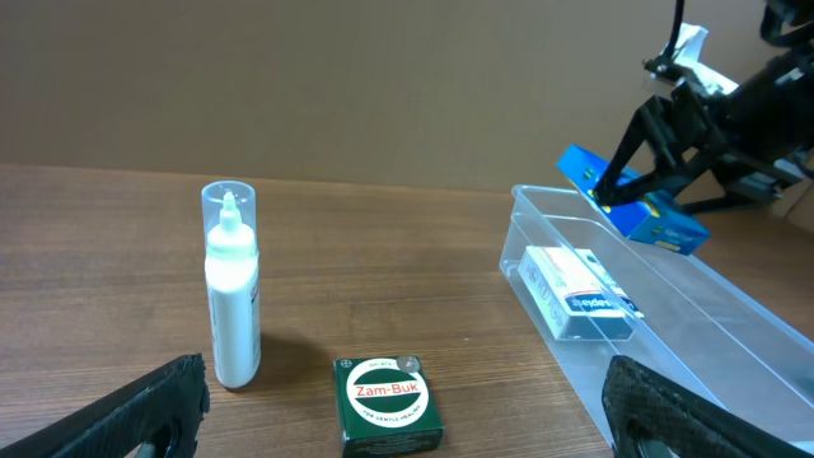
Which way should the camera pan to push the container located at (710, 339) further from the centre of the view, left or right? left
In photo terms, if a rope tied to the container located at (710, 339) is pulled rightwards, does the container located at (710, 339) move toward the centre or away from the centre? away from the centre
